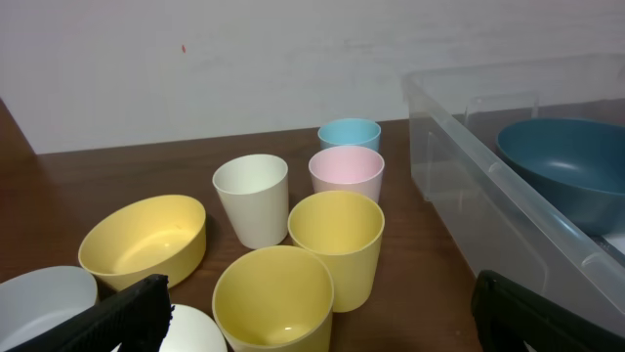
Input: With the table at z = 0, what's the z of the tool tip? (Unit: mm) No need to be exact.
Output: The drop is 167 mm.
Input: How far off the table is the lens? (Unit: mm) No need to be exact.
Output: The camera is at 246 mm.
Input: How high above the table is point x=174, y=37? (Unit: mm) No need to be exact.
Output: It's 184 mm up.
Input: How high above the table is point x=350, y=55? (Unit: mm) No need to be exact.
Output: It's 126 mm up.
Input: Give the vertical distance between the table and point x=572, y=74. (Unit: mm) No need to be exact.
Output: It's 115 mm up.
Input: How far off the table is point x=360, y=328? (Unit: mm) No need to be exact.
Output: Its height is 0 mm.
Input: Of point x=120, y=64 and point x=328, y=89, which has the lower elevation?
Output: It's point x=328, y=89.
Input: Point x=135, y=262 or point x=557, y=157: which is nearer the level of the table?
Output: It's point x=135, y=262.
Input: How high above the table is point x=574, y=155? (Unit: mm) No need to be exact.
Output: It's 33 mm up.
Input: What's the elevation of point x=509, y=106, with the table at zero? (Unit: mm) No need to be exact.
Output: Its height is 81 mm.
